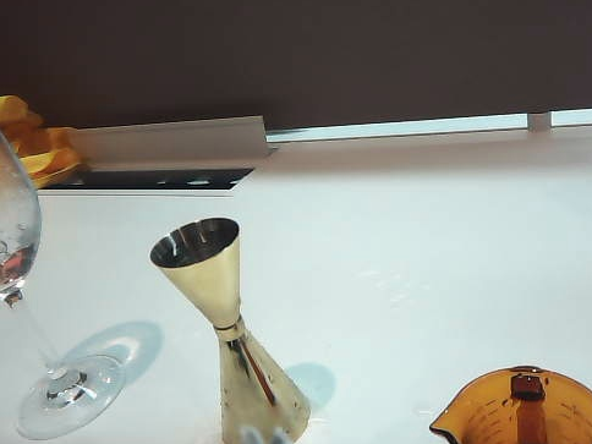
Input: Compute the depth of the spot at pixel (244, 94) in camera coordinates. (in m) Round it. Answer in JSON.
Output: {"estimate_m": 0.73}
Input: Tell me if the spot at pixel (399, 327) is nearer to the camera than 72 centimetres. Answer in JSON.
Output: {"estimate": true}
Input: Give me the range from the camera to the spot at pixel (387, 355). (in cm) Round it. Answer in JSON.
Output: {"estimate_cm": 34}
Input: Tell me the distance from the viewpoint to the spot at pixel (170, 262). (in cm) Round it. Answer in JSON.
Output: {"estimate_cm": 27}
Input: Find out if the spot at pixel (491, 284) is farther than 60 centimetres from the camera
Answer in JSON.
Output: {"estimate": false}
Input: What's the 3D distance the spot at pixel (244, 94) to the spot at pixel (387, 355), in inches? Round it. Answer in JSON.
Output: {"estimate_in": 19}
